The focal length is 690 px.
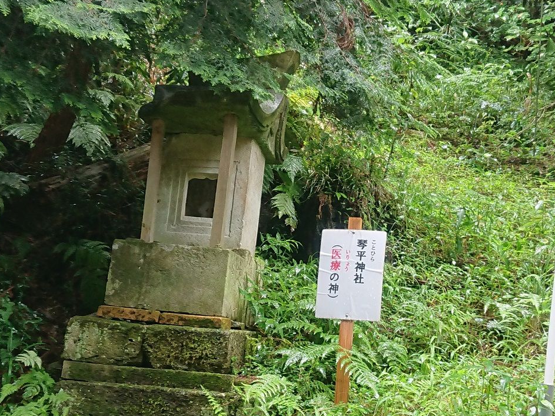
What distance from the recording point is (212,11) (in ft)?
14.9

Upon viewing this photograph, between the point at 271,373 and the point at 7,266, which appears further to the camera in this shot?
the point at 7,266

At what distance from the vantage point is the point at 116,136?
740cm

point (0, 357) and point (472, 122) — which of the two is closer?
point (0, 357)

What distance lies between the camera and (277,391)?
4.19 m

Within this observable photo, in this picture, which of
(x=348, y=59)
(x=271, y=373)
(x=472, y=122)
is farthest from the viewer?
(x=472, y=122)

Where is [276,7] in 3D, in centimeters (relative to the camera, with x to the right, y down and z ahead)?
(-3, -125, 449)

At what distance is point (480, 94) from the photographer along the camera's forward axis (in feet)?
37.4

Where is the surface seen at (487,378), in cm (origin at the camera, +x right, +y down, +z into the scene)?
(111, 93, 391)

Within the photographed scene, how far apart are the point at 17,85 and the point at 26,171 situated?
224 cm

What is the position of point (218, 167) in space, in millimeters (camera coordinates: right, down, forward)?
(-460, -301, 5197)

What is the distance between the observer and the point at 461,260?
22.4 ft

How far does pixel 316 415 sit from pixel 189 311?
1.20m

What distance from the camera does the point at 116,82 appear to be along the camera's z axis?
24.5ft

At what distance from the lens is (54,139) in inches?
251

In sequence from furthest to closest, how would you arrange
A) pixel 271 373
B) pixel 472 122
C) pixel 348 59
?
pixel 472 122 → pixel 348 59 → pixel 271 373

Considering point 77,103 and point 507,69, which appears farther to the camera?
point 507,69

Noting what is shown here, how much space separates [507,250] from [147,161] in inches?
139

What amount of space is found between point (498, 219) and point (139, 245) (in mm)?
4163

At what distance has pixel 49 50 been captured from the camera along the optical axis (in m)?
4.66

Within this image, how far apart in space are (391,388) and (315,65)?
7.73 ft

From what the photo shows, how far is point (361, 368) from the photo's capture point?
176 inches

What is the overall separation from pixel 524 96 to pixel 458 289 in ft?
19.2
